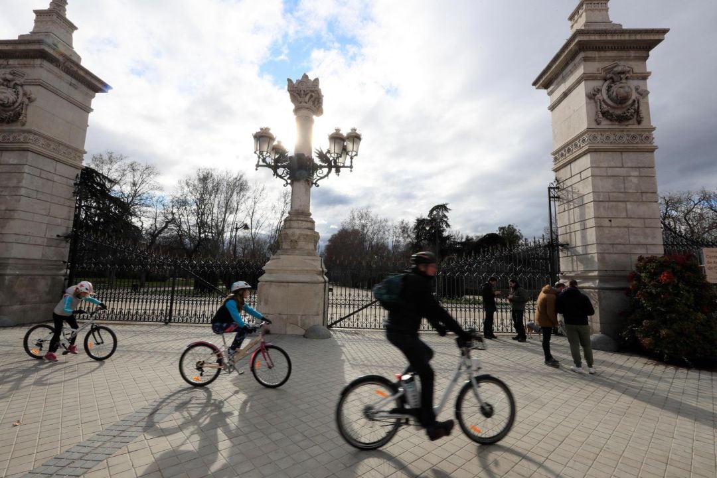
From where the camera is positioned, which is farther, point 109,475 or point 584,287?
point 584,287

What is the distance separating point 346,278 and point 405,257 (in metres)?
3.40

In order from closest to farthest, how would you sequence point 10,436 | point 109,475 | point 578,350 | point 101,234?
1. point 109,475
2. point 10,436
3. point 578,350
4. point 101,234

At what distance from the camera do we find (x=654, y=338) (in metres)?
6.91

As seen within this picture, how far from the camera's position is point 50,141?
10664 mm

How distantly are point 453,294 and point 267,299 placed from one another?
7322mm

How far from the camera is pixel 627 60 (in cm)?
944

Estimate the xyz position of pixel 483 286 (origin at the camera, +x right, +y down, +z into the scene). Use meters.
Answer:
(3.91, 1.48, 10.12)

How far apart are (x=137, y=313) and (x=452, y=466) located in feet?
41.3

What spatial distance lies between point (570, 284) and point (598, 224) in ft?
11.4

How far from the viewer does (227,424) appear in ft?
12.4

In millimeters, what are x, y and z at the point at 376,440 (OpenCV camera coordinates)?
(182, 2079, 3340)

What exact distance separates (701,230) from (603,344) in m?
29.0

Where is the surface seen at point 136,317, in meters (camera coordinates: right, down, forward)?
(-8.10, 2.85, 11.80)

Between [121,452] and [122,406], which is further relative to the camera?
[122,406]

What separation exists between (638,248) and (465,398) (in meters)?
8.26

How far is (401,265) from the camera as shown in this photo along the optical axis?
11.9 metres

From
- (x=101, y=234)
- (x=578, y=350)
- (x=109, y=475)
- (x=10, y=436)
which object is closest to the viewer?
(x=109, y=475)

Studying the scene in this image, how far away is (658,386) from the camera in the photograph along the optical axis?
5.40 meters

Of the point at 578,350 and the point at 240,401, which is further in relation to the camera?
the point at 578,350

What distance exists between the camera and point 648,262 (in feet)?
24.8

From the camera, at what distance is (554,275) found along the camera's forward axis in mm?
9805

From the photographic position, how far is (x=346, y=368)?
20.5ft
